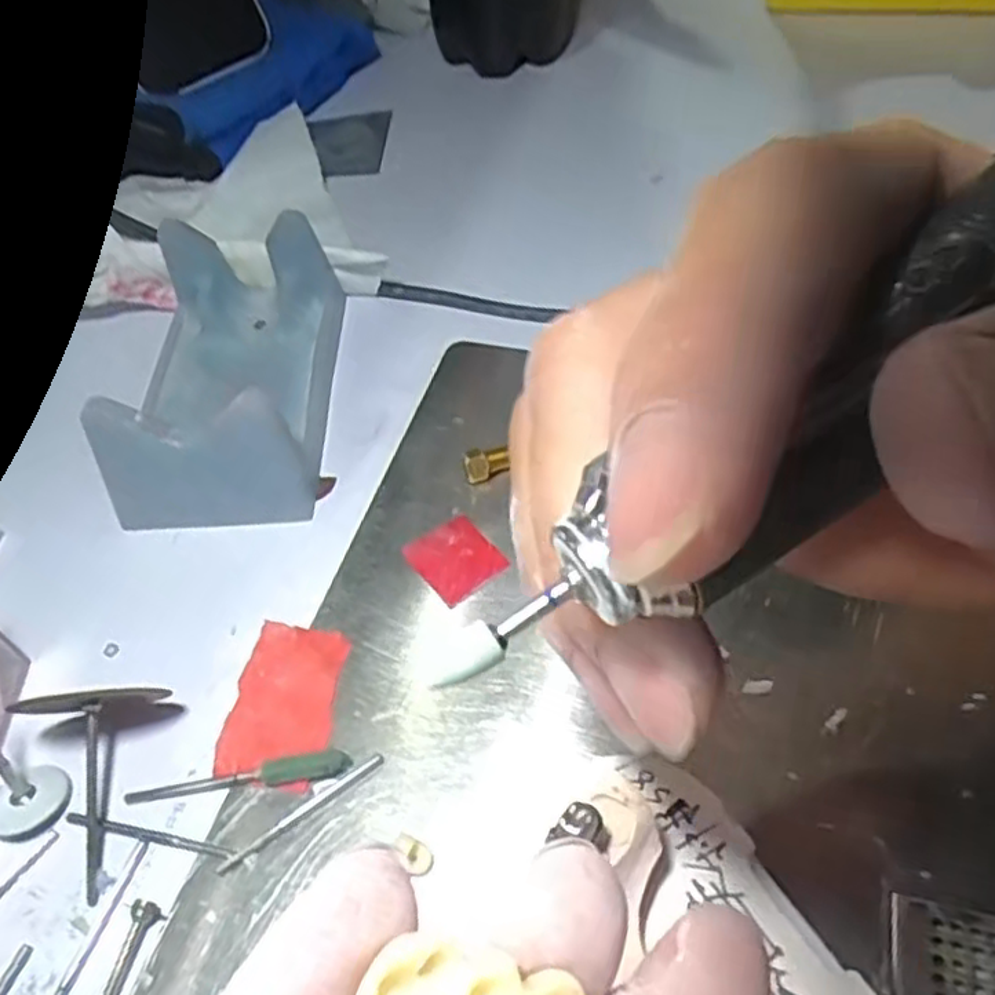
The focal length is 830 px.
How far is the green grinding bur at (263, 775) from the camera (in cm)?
20.1
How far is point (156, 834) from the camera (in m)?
0.19
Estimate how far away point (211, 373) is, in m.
0.25
